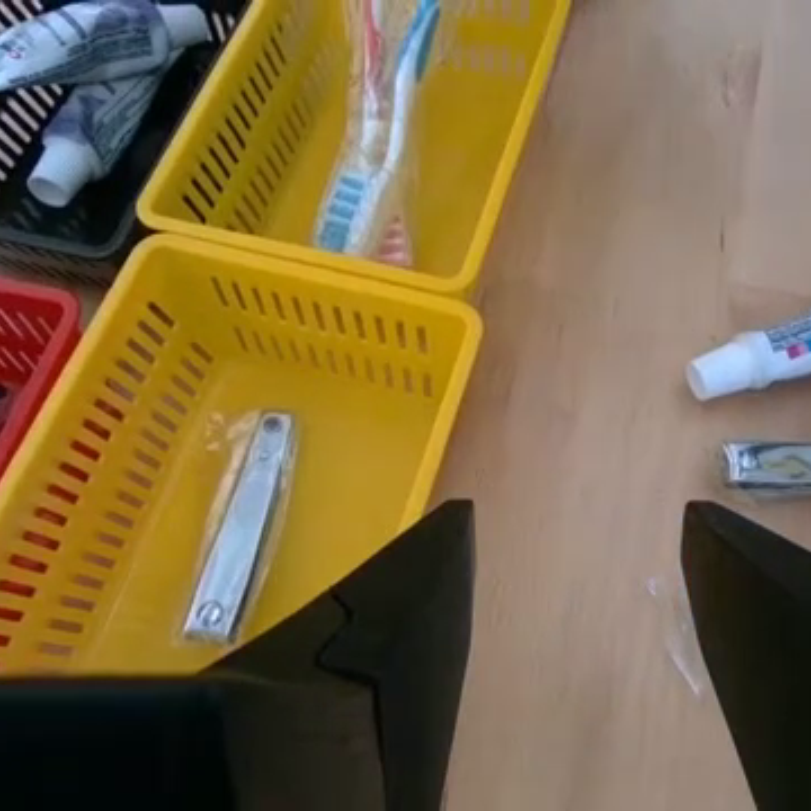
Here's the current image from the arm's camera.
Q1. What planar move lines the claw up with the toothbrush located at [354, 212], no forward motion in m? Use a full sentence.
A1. In the wrist camera view, aligning the jaws with the toothbrush located at [354, 212] takes a move of 0.07 m to the left and 0.03 m up.

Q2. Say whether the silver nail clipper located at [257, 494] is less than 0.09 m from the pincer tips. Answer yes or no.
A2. no

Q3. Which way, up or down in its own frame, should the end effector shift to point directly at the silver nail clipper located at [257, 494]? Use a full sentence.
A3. In the gripper's frame, pointing straight at the silver nail clipper located at [257, 494] requires the gripper to move down.

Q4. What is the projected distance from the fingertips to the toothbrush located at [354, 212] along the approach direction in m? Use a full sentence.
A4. The along-axis distance from the fingertips to the toothbrush located at [354, 212] works out to 0.17 m.

